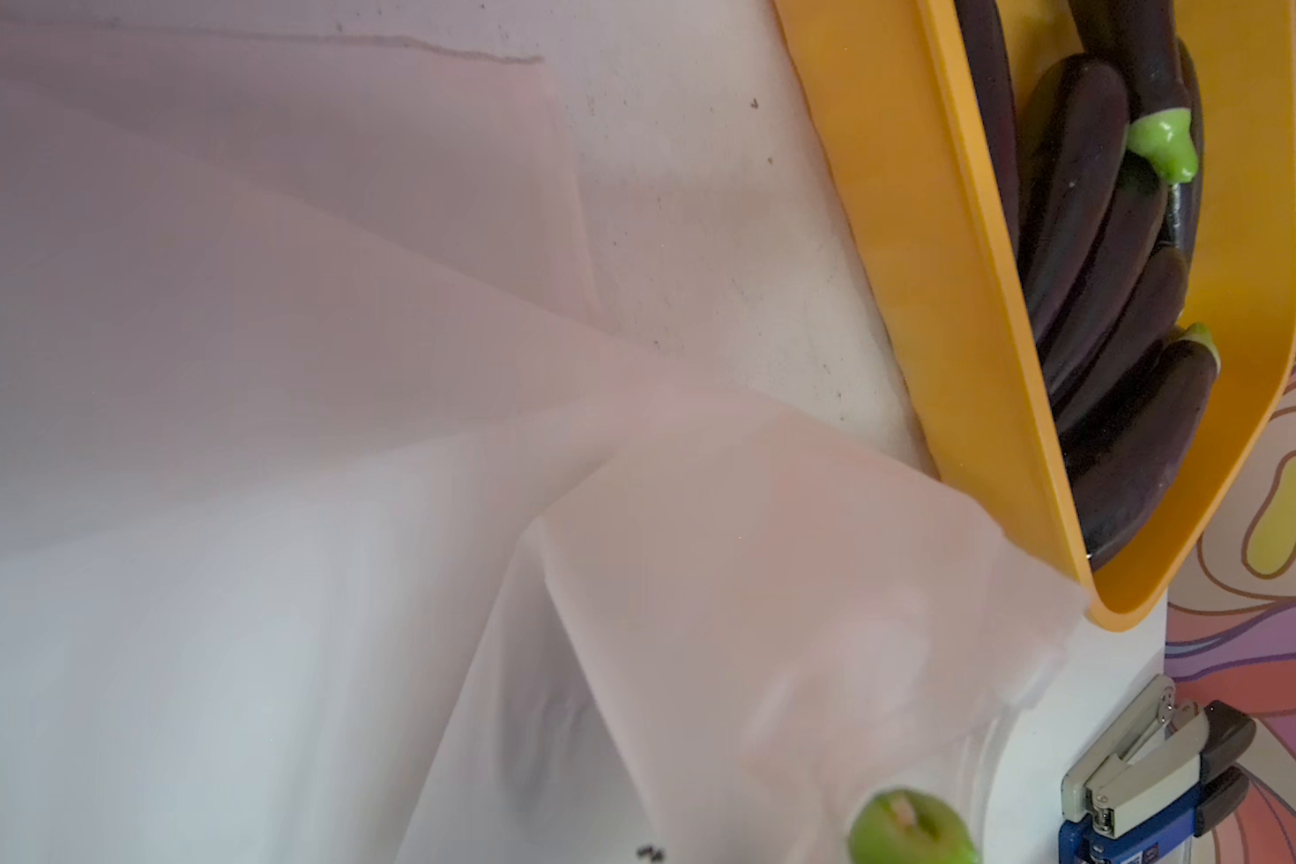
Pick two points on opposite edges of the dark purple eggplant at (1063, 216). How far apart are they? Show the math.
Real span ≈ 11.3 cm
Edges: (1052, 322), (1080, 55)
Span in the image = √((1080 − 1052)² + (322 − 55)²) = 268 px
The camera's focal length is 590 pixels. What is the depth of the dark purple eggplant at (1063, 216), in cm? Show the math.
Distance from the camera = focal length × real span / span in the image = 590 × 11.3 / 268 = 24.9 cm
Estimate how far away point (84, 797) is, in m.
0.126
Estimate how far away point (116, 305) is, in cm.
12.1
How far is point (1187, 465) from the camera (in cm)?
30.6
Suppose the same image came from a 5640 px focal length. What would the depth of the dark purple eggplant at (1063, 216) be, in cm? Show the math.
Distance from the camera = focal length × real span / span in the image = 5640 × 11.3 / 268 = 237.8 cm
